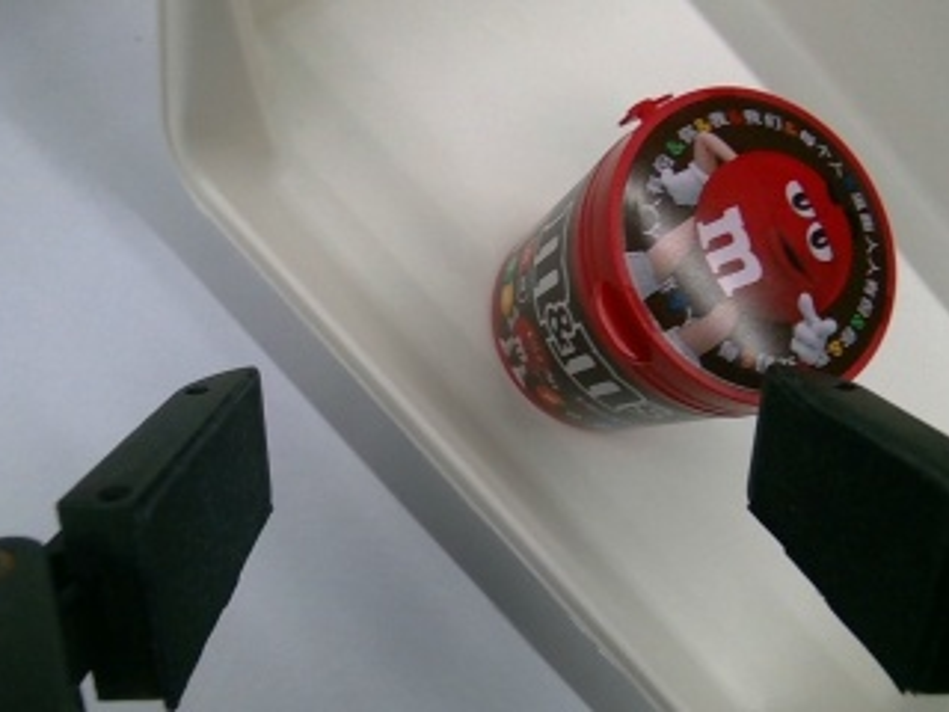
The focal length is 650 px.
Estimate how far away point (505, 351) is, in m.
0.179
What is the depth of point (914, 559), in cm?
6.7
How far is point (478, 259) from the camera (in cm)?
19.0
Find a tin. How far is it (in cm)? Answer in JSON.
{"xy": [701, 271], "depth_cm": 11.7}
